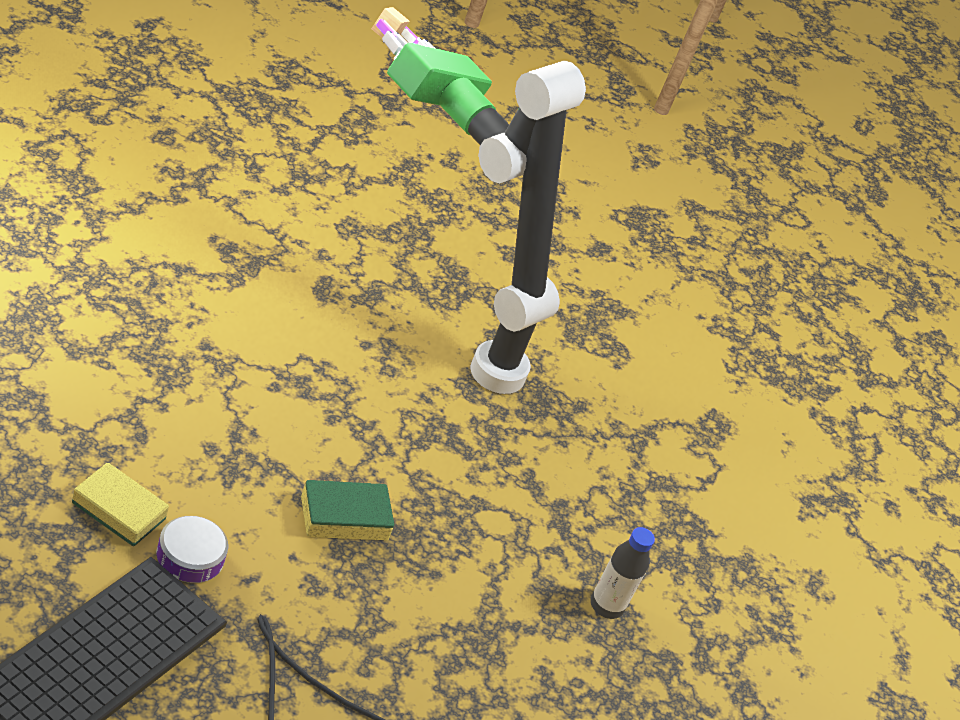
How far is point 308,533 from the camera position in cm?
236.6

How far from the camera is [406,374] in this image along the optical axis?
2639 millimetres

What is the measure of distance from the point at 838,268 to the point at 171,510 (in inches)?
52.03

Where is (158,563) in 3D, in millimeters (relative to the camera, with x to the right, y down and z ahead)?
(-395, 250, 2256)

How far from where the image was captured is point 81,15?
9.933 feet

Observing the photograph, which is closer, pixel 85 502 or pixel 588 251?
pixel 85 502

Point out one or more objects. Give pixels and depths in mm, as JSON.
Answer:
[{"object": "sponge", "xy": [347, 510], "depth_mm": 2379}, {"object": "can", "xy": [192, 549], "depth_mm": 2259}]

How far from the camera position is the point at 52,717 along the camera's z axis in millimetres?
2057

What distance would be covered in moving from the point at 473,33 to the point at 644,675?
4.591 feet

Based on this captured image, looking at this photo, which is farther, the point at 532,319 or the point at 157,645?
the point at 532,319

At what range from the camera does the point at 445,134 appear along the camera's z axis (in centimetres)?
307.9

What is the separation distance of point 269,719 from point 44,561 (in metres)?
0.34

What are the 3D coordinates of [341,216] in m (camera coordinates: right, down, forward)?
(-0.215, -0.223, 2.850)

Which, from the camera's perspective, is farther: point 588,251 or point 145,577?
point 588,251

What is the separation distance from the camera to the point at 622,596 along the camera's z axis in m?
2.39

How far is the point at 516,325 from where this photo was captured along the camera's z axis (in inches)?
101.34

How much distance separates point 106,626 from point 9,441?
0.32 meters

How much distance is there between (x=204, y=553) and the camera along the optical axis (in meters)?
2.26
